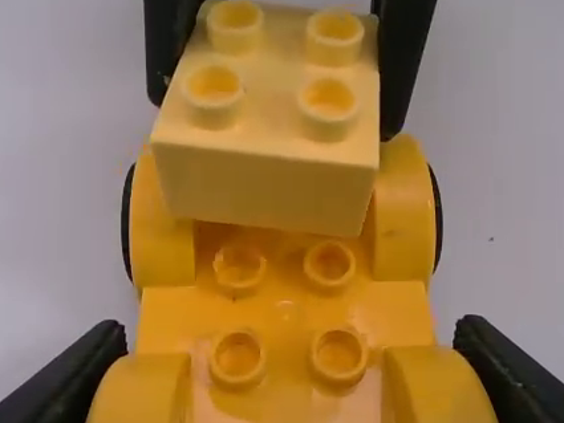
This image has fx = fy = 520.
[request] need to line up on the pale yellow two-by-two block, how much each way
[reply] 0.4 cm to the left, 4.5 cm up
